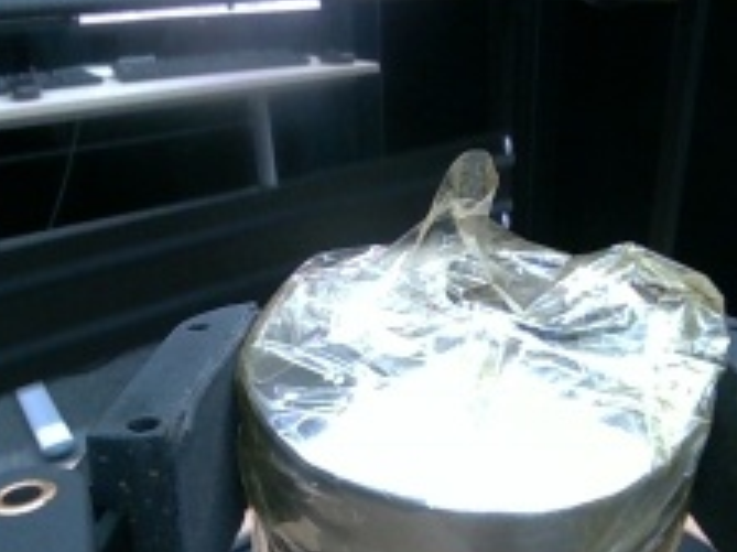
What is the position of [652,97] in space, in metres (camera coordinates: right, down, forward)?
(0.540, -0.337, 1.367)

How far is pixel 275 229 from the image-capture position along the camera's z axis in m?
0.329

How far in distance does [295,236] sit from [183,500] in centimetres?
26.4

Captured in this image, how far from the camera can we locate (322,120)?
2.023m

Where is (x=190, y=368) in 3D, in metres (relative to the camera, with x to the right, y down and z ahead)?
(-0.021, 0.011, 0.084)

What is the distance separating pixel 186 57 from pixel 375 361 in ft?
7.156

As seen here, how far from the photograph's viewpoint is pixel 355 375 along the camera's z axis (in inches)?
3.18

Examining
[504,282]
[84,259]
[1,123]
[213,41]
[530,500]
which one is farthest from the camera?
[213,41]

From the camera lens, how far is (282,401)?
0.079 metres

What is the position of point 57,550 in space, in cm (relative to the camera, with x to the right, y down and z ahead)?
(-2.7, 2.4, 6.1)

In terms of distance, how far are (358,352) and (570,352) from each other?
0.080 ft

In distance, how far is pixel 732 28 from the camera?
1.240 m

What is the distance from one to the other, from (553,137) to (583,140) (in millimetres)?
74

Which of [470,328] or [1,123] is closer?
[470,328]

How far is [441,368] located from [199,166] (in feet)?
6.375

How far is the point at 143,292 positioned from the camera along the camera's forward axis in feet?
1.005

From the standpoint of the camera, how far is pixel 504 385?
0.254 ft

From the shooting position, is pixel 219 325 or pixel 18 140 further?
pixel 18 140

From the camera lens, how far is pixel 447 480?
67 mm

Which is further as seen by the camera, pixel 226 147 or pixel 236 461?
pixel 226 147

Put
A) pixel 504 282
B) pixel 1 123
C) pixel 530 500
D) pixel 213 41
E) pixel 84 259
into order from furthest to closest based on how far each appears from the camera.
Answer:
1. pixel 213 41
2. pixel 1 123
3. pixel 84 259
4. pixel 504 282
5. pixel 530 500

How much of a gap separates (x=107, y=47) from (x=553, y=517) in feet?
7.130

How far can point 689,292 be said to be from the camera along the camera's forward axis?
91 mm
